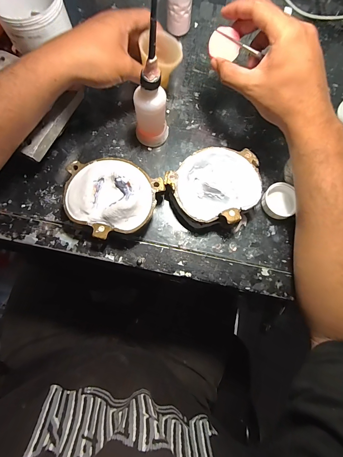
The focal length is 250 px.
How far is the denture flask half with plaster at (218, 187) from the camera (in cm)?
32.0
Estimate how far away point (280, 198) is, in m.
0.32
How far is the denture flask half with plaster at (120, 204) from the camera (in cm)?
30.9
